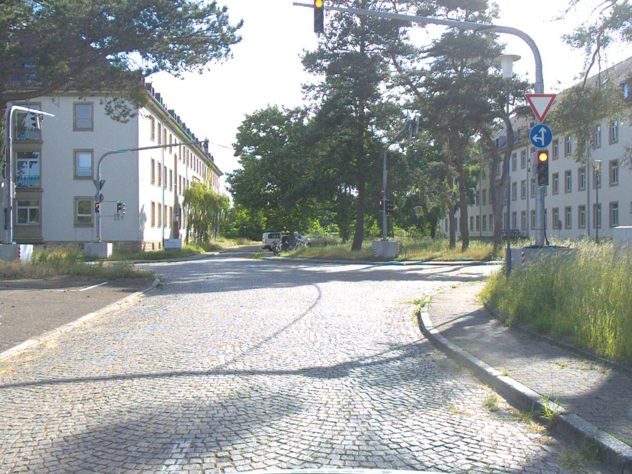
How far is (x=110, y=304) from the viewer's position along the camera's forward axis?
14.8 metres

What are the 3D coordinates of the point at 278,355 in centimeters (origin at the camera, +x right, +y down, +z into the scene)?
(-50, 147, 833)

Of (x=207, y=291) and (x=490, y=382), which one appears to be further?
(x=207, y=291)

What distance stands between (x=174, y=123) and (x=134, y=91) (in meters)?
40.6

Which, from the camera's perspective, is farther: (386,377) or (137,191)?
(137,191)

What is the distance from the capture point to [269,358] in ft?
26.4

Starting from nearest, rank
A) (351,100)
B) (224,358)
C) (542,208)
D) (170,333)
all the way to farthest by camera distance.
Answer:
(224,358) → (170,333) → (351,100) → (542,208)

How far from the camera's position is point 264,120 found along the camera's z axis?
59239 mm

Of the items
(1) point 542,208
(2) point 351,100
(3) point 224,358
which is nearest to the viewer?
(3) point 224,358

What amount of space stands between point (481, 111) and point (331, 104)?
10.7 metres

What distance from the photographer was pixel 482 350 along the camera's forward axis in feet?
27.5

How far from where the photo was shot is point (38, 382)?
6892 mm

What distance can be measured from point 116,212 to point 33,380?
43.5 metres

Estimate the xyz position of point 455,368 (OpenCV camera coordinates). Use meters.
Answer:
(1.69, 1.52, 7.76)

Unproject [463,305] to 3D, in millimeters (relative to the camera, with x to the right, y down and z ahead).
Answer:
(3094, 1376, 13379)

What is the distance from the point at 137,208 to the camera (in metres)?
48.7

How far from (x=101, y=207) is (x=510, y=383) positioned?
4586 cm

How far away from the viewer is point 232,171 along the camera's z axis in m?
58.5

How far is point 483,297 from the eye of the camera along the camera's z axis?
14706 millimetres

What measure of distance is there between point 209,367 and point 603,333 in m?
4.74

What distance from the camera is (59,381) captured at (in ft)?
22.7

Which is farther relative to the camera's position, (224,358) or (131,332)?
(131,332)

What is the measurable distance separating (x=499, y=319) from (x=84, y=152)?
43.6 m
